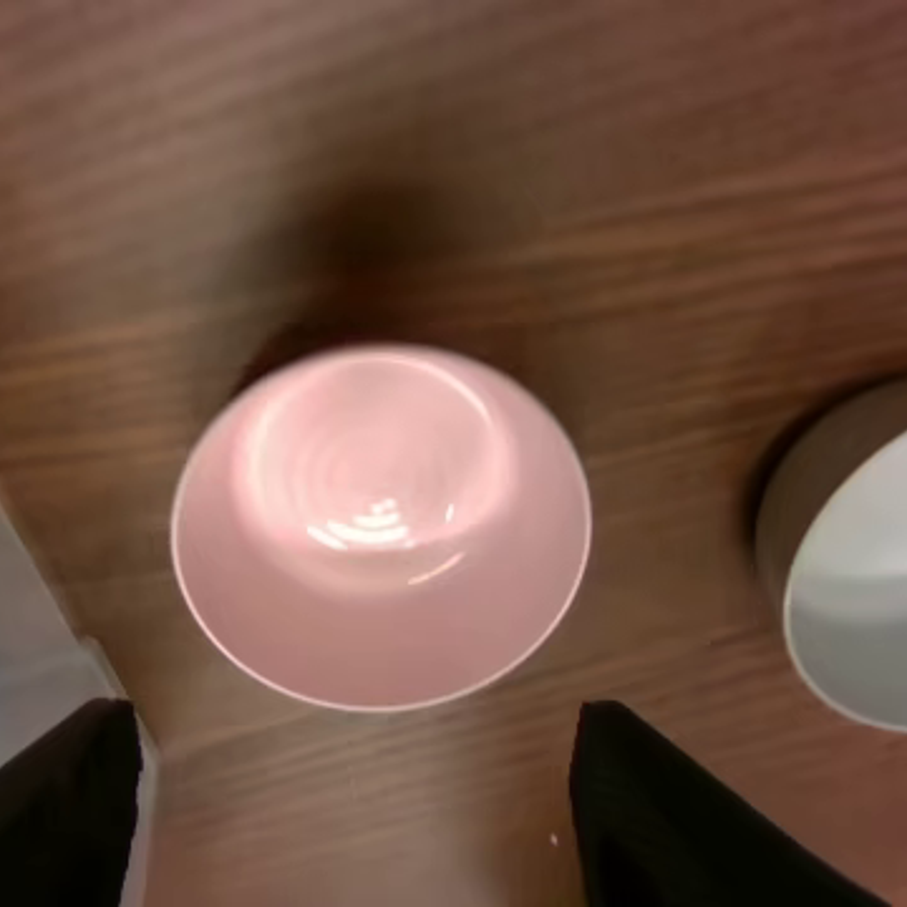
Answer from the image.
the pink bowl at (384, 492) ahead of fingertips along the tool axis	17.4 cm
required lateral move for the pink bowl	right
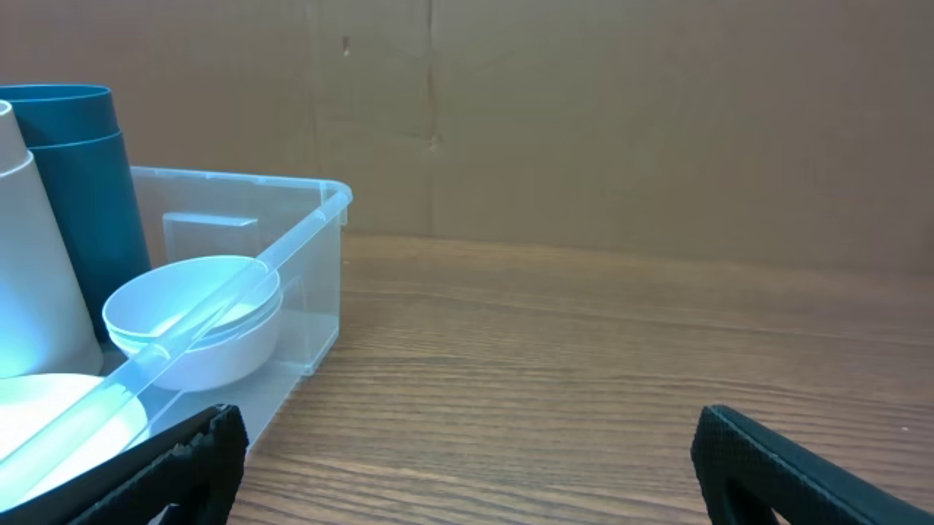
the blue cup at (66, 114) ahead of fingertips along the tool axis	26.7 cm
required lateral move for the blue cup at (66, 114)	left
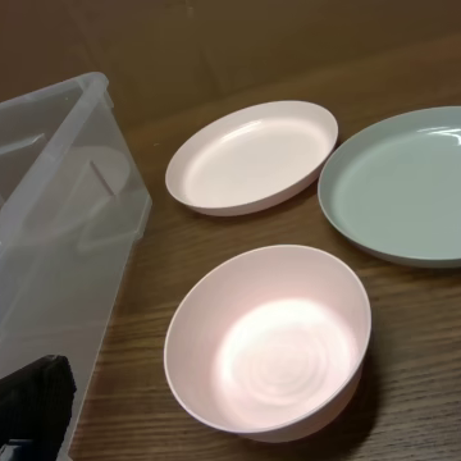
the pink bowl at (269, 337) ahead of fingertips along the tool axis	15.3 cm
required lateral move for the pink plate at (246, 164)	left
